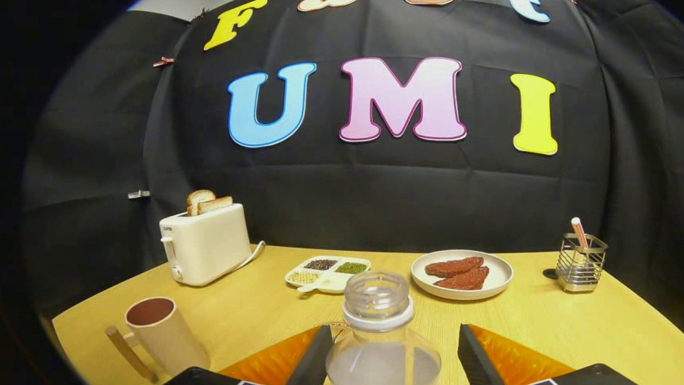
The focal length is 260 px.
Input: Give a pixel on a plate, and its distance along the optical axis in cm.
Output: (462,275), 40.3 centimeters
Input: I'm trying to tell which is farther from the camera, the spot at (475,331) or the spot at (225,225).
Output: Probably the spot at (225,225).
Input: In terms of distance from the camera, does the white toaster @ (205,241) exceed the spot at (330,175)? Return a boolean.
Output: False
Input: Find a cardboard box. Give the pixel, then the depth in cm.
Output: The camera can't see the cardboard box from here.
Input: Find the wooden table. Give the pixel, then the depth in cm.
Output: (601,324), 17.2 centimeters
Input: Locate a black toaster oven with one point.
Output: I'd need a view that shows the black toaster oven, and this one doesn't.
